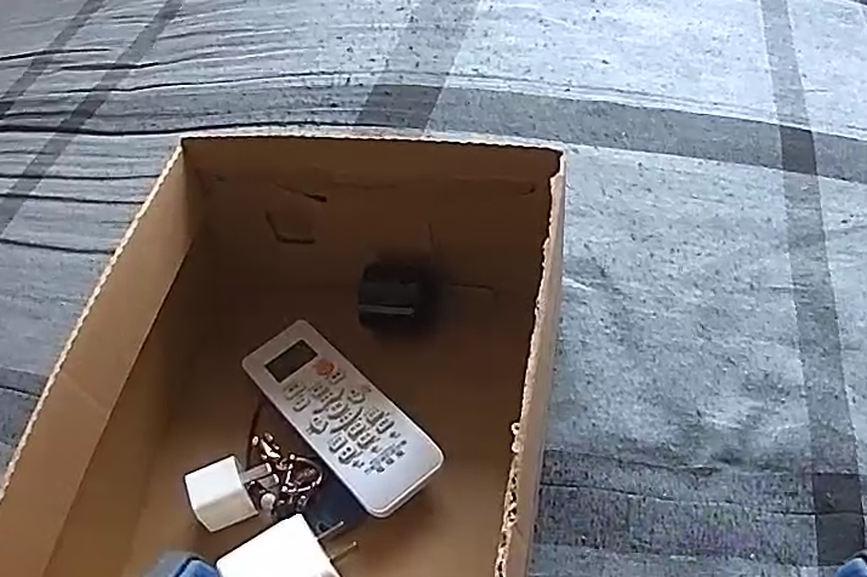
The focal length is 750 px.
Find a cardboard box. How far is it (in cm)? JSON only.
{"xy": [252, 236], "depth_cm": 43.0}
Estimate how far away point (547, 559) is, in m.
0.36
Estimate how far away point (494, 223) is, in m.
0.40
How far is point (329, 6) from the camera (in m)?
0.65
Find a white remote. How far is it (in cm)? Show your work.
Pixel: (360, 433)
Opposite edges: (310, 443), (372, 385)
Size in the image = sqrt((372 - 310)**2 + (443 - 385)**2) = 85 px
Actual size ~ 4.5 cm
Distance = focal length * actual size / size in the image = 750 * 4.5 / 85 = 39.7 cm
